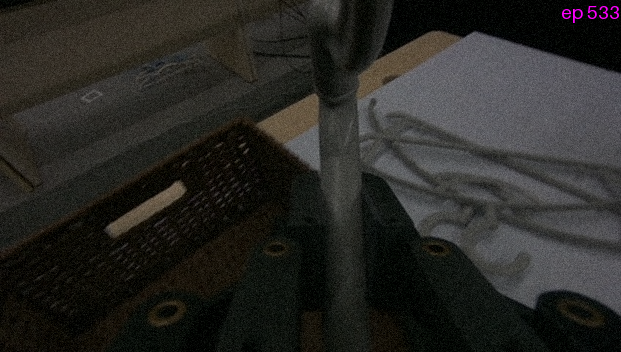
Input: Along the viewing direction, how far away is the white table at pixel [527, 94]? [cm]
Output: I'd say 52.5 cm.
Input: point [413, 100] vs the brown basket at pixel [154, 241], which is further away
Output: Point [413, 100].
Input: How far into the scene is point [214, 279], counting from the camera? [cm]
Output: Its depth is about 34.0 cm.
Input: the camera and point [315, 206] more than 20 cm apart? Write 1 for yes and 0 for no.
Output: 0
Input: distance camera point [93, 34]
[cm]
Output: It's roughly 127.7 cm from the lens.
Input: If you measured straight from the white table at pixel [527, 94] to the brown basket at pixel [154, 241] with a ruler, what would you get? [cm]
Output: 59.7 cm or so.
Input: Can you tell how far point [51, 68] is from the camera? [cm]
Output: It's roughly 125.7 cm from the lens.
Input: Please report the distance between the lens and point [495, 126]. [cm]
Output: It's about 47.9 cm away.
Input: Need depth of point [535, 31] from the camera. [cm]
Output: Estimated at 97.0 cm.
